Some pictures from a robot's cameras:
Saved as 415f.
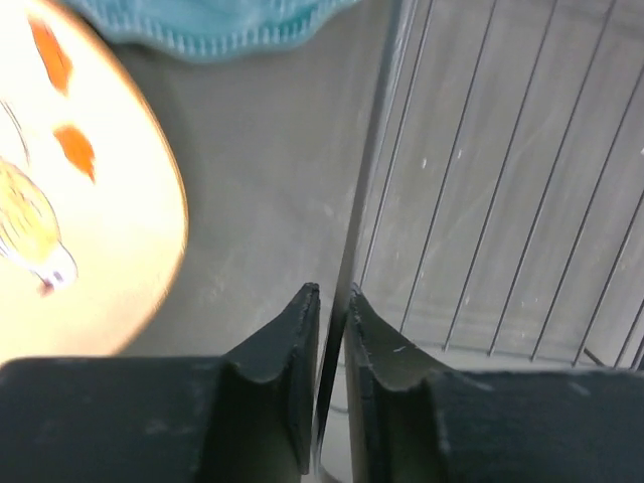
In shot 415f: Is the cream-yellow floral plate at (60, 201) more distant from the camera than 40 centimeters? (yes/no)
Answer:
No
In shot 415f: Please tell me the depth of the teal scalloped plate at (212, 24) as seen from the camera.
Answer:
17.0 centimeters
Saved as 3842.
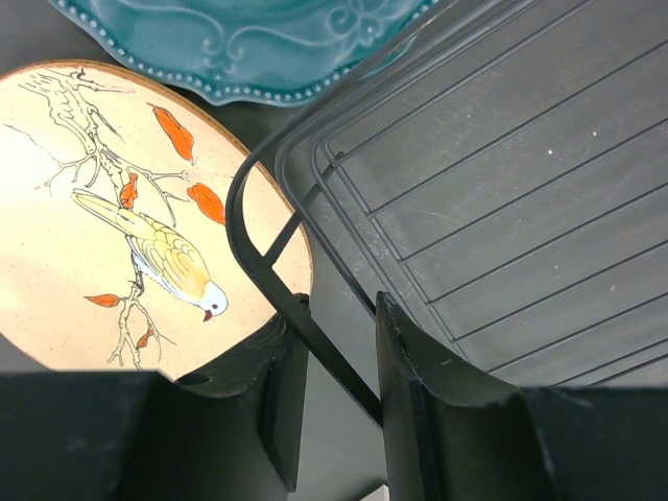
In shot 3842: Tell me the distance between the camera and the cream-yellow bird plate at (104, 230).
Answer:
23.0 centimeters
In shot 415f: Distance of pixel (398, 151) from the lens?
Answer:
21.7 centimeters
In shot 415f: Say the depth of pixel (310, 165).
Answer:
21.2 centimeters
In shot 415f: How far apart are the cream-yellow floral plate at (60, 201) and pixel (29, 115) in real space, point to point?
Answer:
4.1 centimeters
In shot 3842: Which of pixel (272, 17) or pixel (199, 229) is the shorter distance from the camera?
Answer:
Pixel (272, 17)
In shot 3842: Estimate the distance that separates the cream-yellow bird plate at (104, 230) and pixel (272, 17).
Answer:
14.7 centimeters
